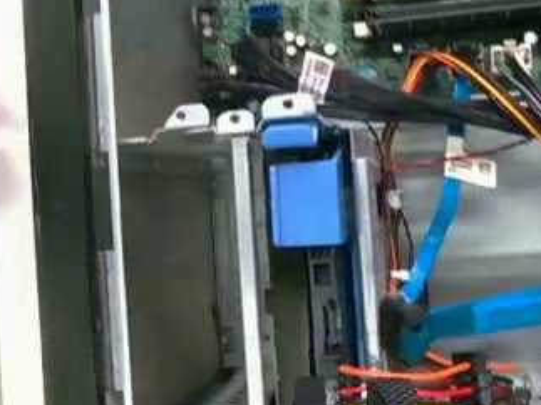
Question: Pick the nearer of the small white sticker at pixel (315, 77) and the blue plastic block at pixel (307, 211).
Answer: The blue plastic block.

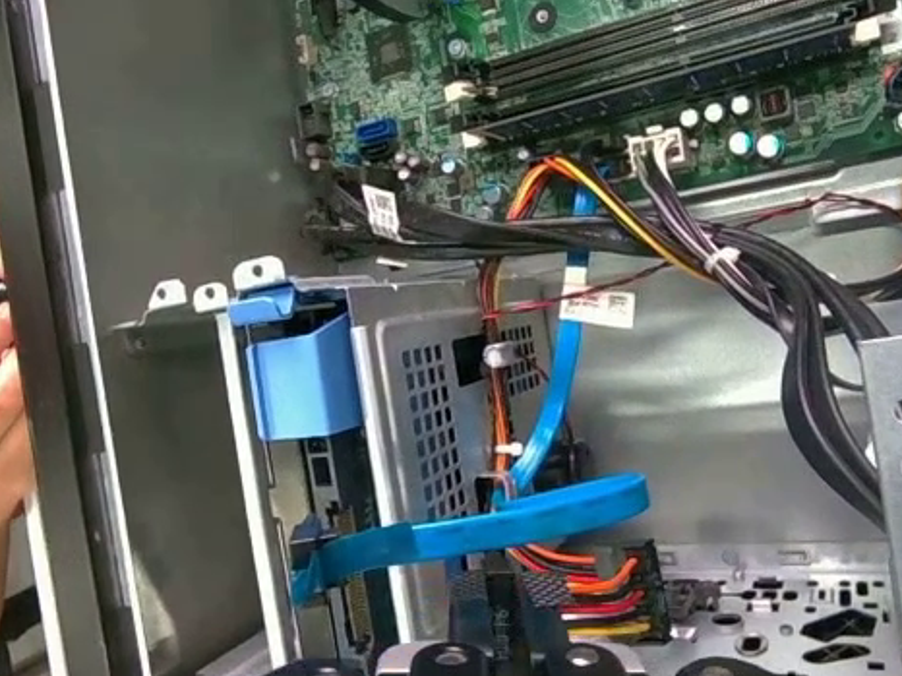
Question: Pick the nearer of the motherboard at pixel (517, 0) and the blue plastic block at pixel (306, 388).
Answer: The blue plastic block.

